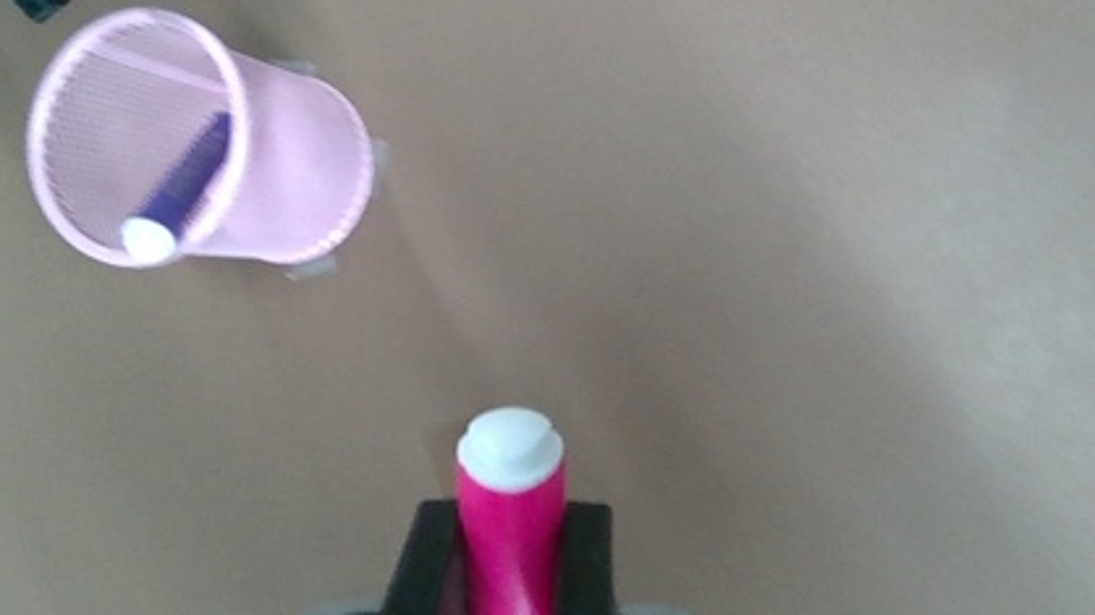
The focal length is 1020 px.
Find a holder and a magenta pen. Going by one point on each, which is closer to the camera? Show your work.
Holder: pixel (281, 184), depth ≈ 38.0 cm
Magenta pen: pixel (514, 522), depth ≈ 14.0 cm
Comparison: 14.0 < 38.0
Closer: magenta pen
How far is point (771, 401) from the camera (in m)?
0.380
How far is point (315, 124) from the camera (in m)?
0.398
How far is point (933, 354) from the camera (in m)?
0.367
